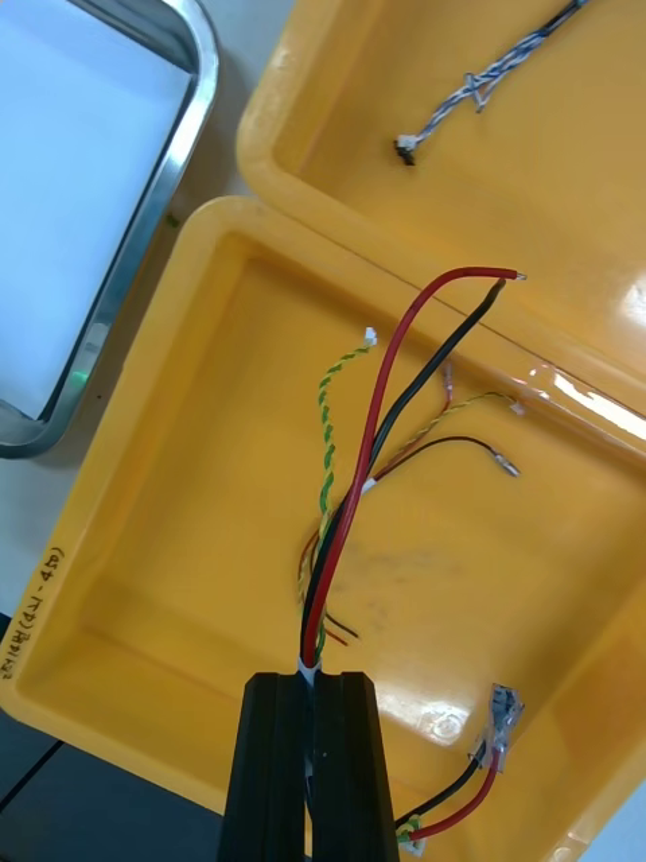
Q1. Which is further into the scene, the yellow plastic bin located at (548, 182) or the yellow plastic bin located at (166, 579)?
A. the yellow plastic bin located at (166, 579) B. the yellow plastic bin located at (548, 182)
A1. A.

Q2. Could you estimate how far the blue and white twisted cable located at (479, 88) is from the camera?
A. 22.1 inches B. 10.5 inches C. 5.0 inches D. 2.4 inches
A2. B.

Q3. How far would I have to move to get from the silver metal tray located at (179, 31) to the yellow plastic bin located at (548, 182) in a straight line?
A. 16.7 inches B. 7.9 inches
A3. B.

